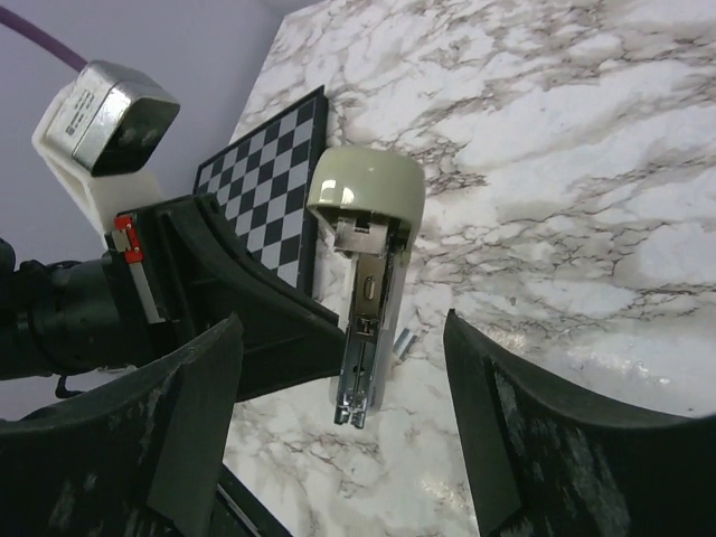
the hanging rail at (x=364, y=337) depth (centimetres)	18.9
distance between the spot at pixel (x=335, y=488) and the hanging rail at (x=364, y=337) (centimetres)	27.9
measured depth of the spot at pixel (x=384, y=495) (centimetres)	37.1
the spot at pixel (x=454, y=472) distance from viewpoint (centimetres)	33.9
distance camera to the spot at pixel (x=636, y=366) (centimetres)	28.5
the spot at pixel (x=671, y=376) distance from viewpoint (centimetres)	27.2
